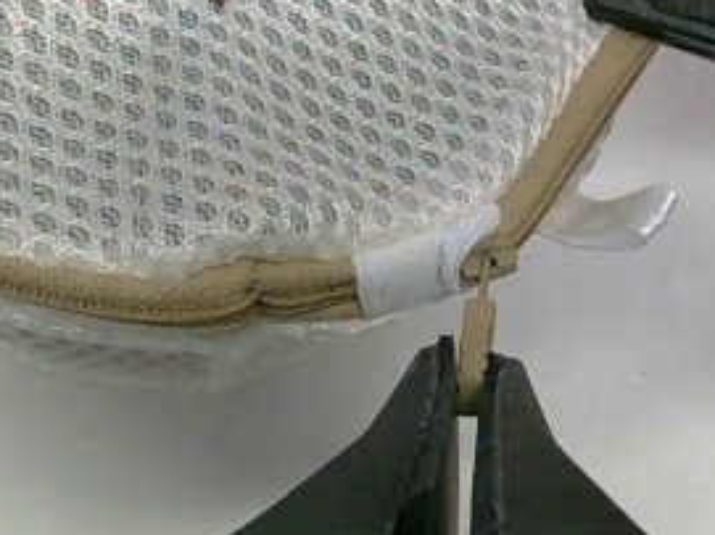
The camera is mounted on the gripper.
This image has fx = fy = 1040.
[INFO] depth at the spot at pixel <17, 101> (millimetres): 146
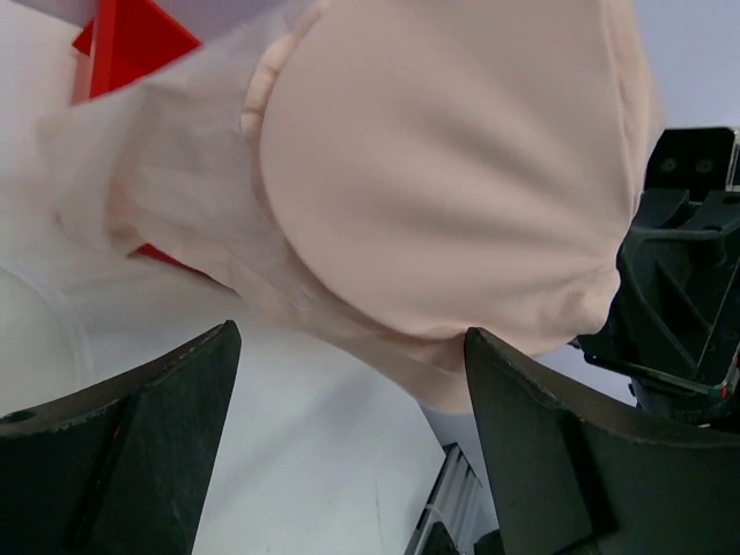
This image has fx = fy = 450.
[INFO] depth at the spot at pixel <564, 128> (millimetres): 136
